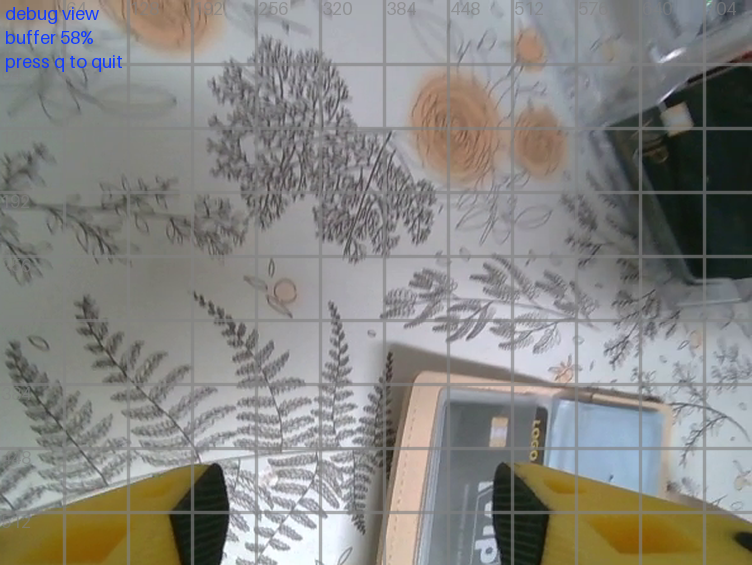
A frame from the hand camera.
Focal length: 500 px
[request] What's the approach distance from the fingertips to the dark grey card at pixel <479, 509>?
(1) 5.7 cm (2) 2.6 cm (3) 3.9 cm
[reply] 1
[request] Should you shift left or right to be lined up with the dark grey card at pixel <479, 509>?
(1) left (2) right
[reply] 2
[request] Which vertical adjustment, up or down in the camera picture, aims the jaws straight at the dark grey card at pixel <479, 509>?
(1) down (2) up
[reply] 1
